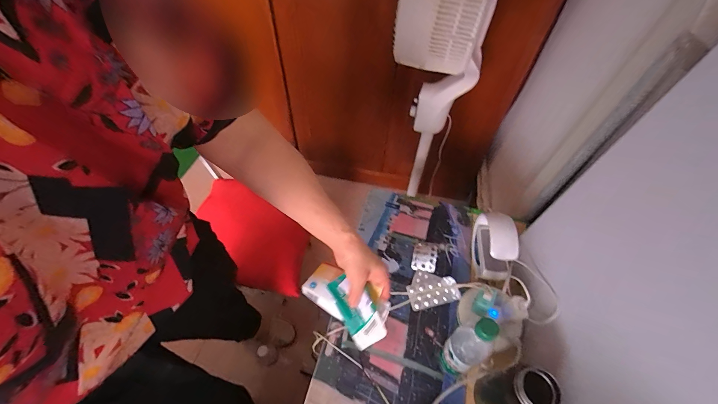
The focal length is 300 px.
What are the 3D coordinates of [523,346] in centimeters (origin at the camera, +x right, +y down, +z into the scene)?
(31.5, 27.8, 58.2)

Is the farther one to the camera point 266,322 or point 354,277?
point 266,322

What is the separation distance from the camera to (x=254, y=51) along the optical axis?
3.744 ft

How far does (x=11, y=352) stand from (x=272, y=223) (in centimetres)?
82.9

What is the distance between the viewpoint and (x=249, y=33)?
3.579 feet

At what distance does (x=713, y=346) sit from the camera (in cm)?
51.0

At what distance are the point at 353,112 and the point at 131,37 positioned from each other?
876 mm

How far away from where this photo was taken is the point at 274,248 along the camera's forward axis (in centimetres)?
95.1

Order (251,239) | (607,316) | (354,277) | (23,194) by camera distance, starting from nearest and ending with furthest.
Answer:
(23,194), (354,277), (607,316), (251,239)

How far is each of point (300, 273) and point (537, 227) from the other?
2.184ft

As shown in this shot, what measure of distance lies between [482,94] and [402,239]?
2.746 feet

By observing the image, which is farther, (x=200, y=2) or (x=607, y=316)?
(x=200, y=2)

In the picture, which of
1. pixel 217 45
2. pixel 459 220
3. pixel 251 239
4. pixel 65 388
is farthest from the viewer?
pixel 217 45

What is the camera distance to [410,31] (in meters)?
0.722

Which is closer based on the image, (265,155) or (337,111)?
(265,155)

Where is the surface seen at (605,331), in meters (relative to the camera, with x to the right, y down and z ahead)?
(0.515, 0.271, 0.635)

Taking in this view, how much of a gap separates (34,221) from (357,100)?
1.369m

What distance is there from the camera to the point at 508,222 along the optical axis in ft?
2.215

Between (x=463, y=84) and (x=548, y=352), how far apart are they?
0.662 metres

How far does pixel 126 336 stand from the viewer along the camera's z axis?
27.0 cm

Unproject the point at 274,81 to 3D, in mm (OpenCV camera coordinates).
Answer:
(-354, -502, 1265)

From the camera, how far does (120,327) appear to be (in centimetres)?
26.3

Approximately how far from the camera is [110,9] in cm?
98.1
